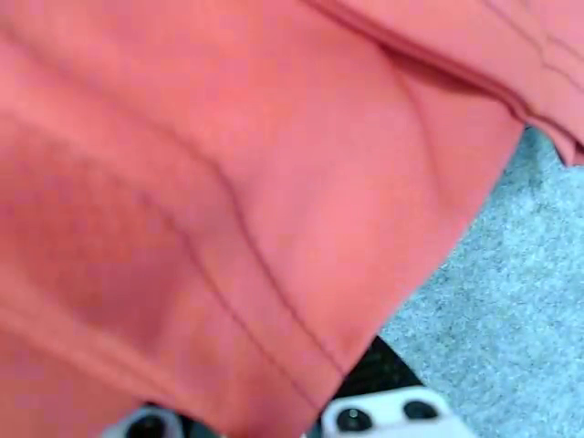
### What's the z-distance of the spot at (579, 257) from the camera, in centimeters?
15.5

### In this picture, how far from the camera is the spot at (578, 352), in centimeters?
16.6

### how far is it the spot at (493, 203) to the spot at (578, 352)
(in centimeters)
7.8

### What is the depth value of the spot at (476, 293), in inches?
5.9

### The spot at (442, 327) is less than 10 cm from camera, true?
no

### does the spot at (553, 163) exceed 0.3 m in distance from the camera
no

